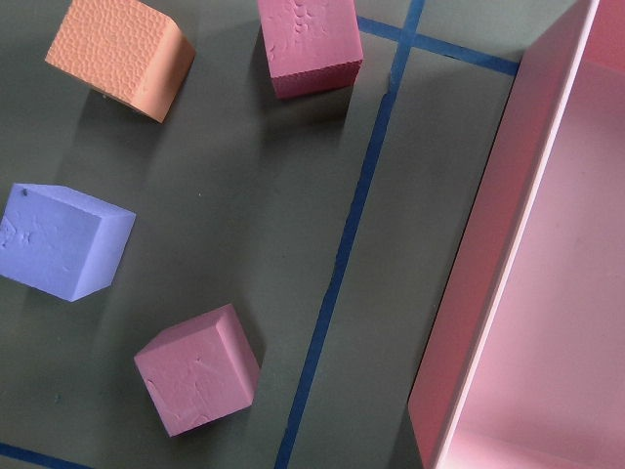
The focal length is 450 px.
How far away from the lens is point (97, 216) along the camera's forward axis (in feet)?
0.953

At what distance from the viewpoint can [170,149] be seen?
343 mm

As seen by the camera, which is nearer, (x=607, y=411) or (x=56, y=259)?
(x=56, y=259)

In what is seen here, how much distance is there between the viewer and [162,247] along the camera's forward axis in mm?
348

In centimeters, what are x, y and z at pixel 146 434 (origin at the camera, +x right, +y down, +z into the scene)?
(-13.2, 16.0, 35.8)

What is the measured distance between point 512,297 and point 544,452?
0.130m

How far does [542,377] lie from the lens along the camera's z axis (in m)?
0.356

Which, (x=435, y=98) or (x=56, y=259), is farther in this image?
(x=435, y=98)

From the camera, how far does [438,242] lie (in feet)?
1.149

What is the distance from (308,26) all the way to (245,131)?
93 mm

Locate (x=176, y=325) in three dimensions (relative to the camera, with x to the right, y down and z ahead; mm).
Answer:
(-106, 72, 348)

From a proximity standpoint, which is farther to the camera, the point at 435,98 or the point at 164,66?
the point at 435,98

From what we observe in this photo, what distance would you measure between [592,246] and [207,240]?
0.977 feet

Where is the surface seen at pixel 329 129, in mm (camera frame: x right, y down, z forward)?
(12, -79, 344)

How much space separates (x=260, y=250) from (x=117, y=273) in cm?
11.2

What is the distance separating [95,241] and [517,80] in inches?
12.53

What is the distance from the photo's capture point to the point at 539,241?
0.349m

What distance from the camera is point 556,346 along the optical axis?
13.95 inches

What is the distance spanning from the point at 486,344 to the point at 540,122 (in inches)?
6.96

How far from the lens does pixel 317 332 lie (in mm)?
354

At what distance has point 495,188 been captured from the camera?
1.016 feet
